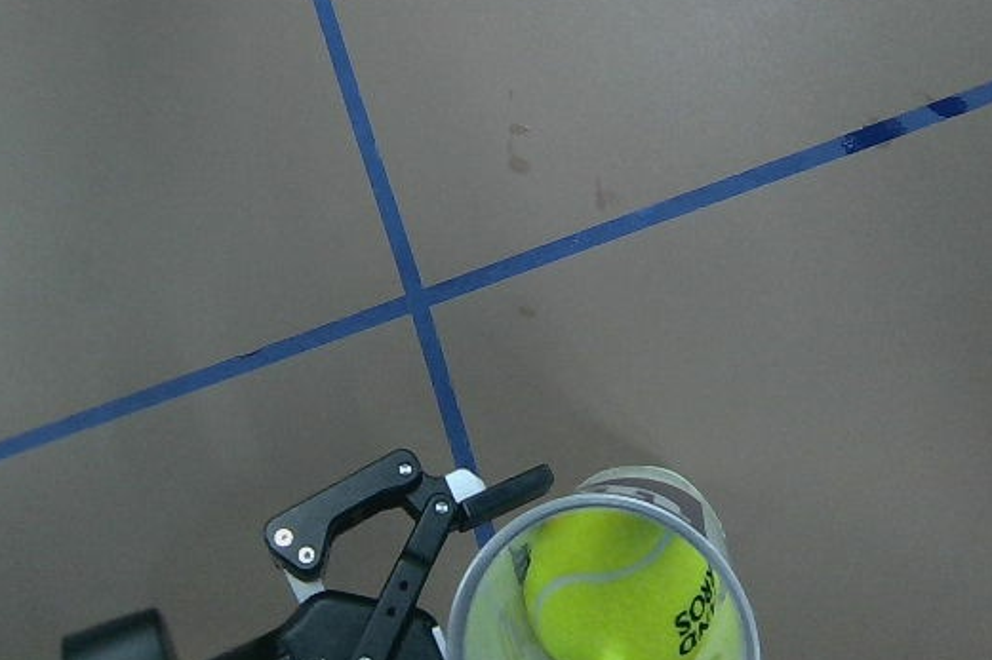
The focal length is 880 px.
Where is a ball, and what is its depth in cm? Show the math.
Pixel: (619, 592)
Endpoints: (525, 592), (712, 612)
Size in the image = √((712 − 525)² + (612 − 592)²) = 188 px
Real size ≈ 5.9 cm
Distance = focal length × real size / size in the image = 880 × 5.9 / 188 = 27.6 cm
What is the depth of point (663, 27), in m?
0.46
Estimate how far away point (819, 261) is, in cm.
42.3
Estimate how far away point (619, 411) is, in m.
0.43
